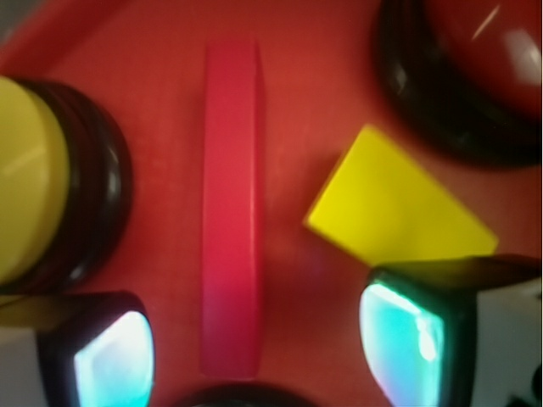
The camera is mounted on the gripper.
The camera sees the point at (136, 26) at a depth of 4.4 in.
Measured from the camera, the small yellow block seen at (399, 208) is 3.1 in away.
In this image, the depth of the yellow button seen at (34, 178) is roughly 2.9 in.
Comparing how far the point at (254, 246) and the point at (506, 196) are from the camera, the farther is the point at (506, 196).
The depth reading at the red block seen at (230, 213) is 2.9 in.
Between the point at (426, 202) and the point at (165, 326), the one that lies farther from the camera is the point at (165, 326).
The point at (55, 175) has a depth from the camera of 3.0 in.
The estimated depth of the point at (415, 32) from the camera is 3.3 in.
